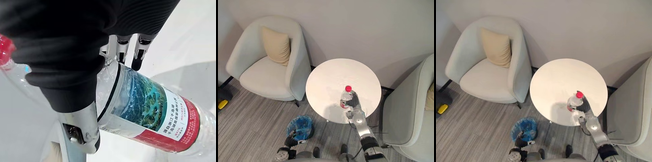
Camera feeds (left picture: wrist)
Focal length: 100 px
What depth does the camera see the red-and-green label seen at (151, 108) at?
Around 8.9 cm.
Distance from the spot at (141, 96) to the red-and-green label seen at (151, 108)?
Estimated: 1.3 cm.
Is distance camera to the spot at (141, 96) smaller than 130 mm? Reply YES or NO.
YES
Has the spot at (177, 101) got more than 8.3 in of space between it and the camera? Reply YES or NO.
NO
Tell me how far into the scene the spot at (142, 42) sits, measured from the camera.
Roughly 12.2 cm.
